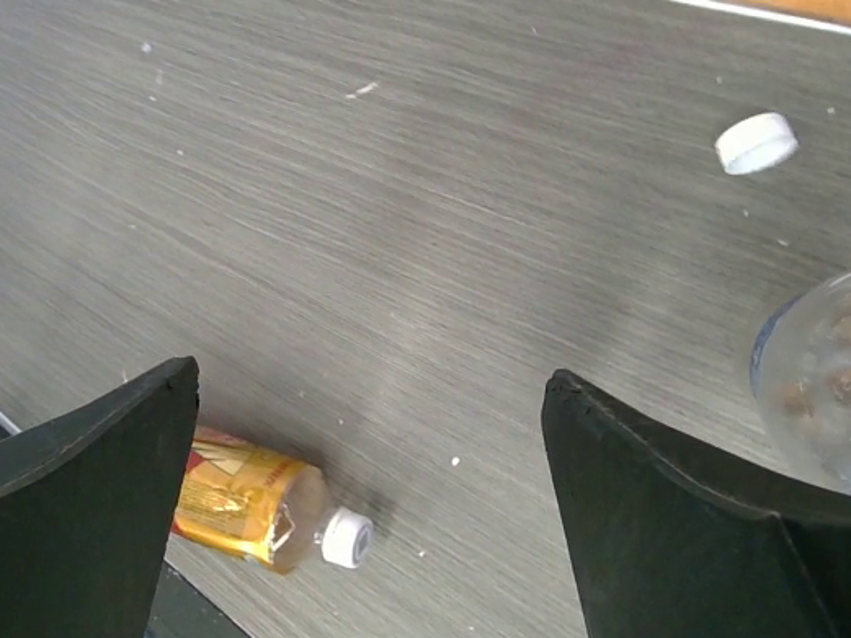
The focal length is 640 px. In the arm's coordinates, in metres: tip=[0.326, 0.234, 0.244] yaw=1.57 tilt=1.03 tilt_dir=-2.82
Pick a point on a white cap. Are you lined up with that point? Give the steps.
White cap: at (761, 141)
Going straight down, the gripper lands at: (567, 364)
Error right in the image ≈ 0.094 m
Error up in the image ≈ 0.102 m
Image right, in the arm's axes = (cos(yaw), sin(yaw)) = (cos(1.57), sin(1.57)) = (0.001, 1.000)
Image up, in the arm's axes = (-sin(yaw), cos(yaw)) = (-1.000, 0.001)
Move = error right × image right + error up × image up = 0.094 × (0.001, 1.000) + 0.102 × (-1.000, 0.001) = (-0.102, 0.094) m
New position = tip + move = (0.326, 0.234) + (-0.102, 0.094) = (0.224, 0.328) m
Length of the move = √((-0.102)² + 0.094²) = 0.139 m
Lined up (within 0.02 m)? 0.139 ≥ 0.02, so no
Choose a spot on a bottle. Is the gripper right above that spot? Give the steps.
Bottle: at (253, 503)
Going straight down, the gripper lands at: (567, 364)
Error right in the image ≈ -0.168 m
Error up in the image ≈ -0.081 m
Image right, in the arm's axes = (cos(yaw), sin(yaw)) = (cos(1.57), sin(1.57)) = (0.001, 1.000)
Image up, in the arm's axes = (-sin(yaw), cos(yaw)) = (-1.000, 0.001)
Move = error right × image right + error up × image up = -0.168 × (0.001, 1.000) + (-0.081) × (-1.000, 0.001) = (0.081, -0.168) m
New position = tip + move = (0.326, 0.234) + (0.081, -0.168) = (0.407, 0.066) m
Length of the move = √(0.081² + (-0.168)²) = 0.187 m
Lined up (within 0.02 m)? 0.187 ≥ 0.02, so no
